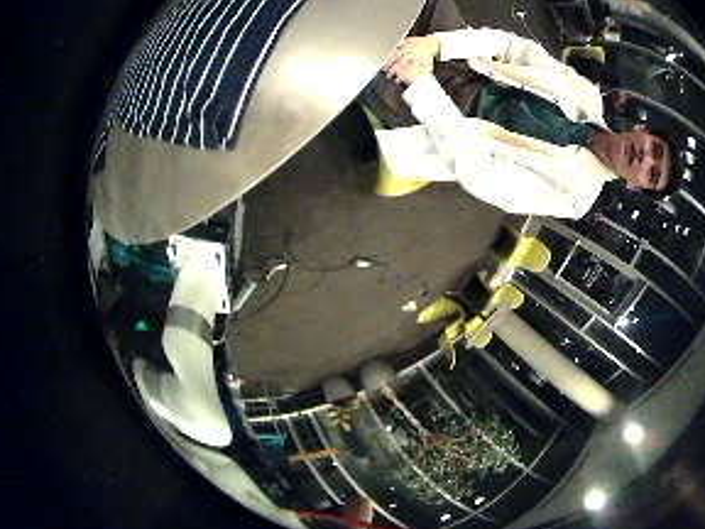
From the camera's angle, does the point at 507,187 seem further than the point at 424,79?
Yes

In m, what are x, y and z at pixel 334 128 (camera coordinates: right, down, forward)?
(-0.140, -0.672, 0.803)

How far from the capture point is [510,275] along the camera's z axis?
2606 millimetres

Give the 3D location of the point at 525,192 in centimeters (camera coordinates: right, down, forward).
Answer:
(40.4, -15.6, 28.4)

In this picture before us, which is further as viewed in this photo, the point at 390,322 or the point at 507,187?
the point at 390,322

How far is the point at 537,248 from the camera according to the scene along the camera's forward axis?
1.715 meters

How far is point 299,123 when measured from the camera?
0.658 ft

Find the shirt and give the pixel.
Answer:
(204, 57)

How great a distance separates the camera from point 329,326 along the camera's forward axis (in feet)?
6.082

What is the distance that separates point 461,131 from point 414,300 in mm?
2053

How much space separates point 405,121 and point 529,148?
0.342 m

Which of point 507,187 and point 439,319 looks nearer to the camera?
point 507,187

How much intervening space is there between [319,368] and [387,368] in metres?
0.984

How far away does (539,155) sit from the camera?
218 millimetres

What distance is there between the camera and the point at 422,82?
0.840 ft

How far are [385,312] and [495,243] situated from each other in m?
1.891

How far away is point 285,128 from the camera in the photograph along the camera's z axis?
0.658 ft

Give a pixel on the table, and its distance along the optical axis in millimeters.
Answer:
(314, 82), 167 millimeters

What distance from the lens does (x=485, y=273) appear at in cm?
260.0
